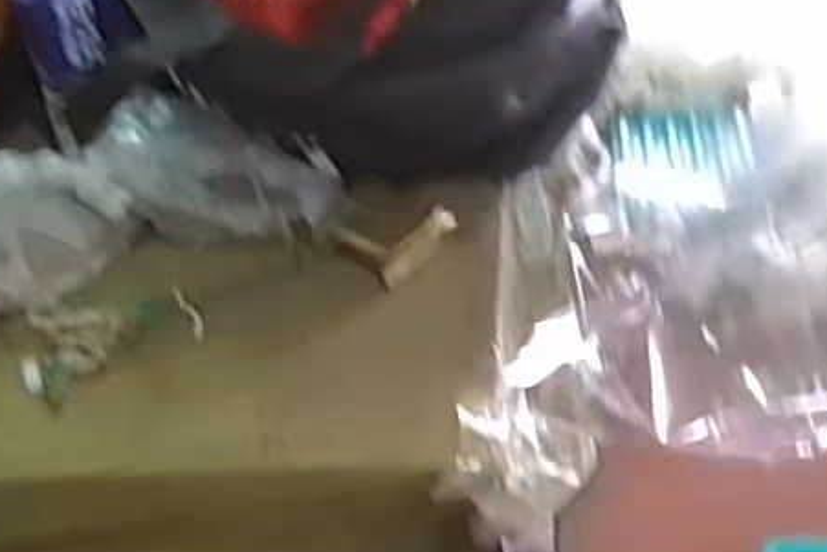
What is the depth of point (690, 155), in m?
0.773
